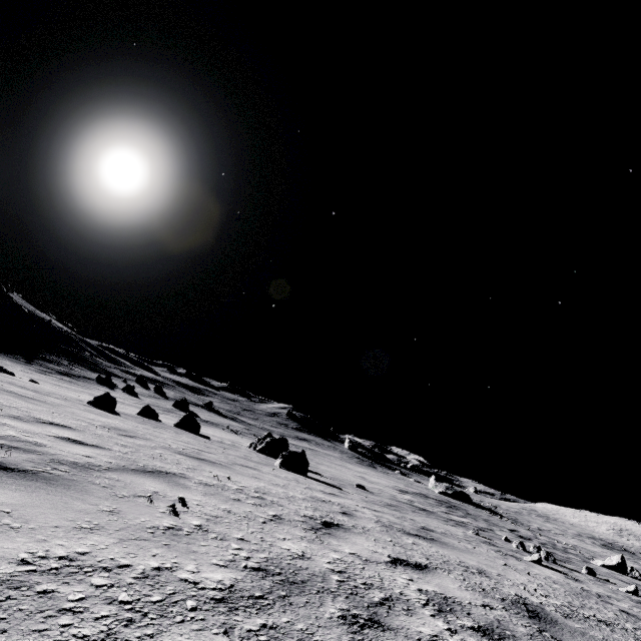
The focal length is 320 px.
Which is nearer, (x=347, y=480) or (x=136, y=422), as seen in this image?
(x=136, y=422)

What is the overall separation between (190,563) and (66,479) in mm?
1452

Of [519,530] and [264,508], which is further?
[519,530]

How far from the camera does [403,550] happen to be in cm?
389

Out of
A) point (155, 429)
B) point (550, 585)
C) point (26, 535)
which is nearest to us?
point (26, 535)

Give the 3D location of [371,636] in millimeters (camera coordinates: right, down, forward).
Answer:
(257, 1608, 1631)

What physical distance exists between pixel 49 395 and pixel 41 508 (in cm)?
1006

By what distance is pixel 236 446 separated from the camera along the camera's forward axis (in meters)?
16.3

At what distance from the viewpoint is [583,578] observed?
717 centimetres

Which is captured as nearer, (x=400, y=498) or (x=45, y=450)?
(x=45, y=450)

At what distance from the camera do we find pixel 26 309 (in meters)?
50.6

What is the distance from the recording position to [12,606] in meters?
1.07

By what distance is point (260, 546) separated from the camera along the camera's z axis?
242 cm

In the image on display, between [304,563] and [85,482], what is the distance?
1854 mm

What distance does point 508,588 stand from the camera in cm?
369

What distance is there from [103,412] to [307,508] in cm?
856

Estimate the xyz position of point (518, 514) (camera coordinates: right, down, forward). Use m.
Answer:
(38.96, 38.17, 63.12)

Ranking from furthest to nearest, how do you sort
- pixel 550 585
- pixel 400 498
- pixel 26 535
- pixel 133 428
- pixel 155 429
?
pixel 400 498 → pixel 155 429 → pixel 133 428 → pixel 550 585 → pixel 26 535

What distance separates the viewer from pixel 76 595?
4.02 feet

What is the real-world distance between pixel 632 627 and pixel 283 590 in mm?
4773

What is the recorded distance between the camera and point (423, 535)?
561 centimetres

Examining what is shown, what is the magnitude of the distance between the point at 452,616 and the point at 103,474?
309 centimetres

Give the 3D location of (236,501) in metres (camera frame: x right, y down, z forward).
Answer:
(-0.94, 2.04, 3.62)
